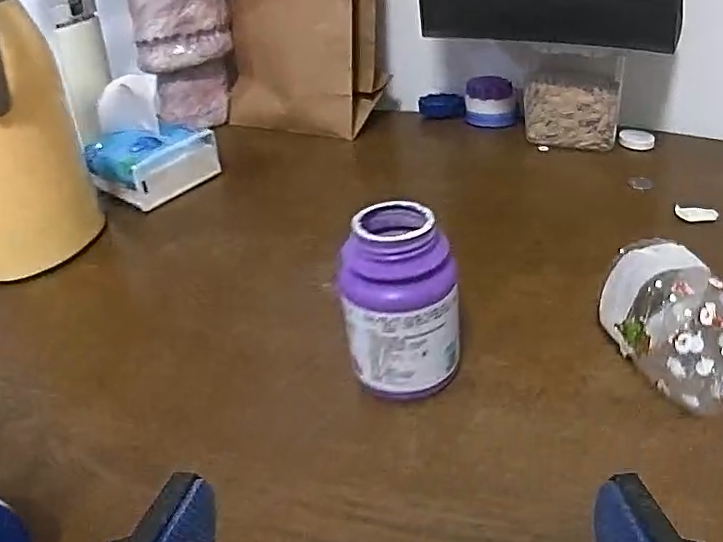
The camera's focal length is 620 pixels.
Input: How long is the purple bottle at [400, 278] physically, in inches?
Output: 4.3
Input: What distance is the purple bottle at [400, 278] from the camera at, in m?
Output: 0.304
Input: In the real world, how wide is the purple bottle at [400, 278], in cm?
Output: 6.1
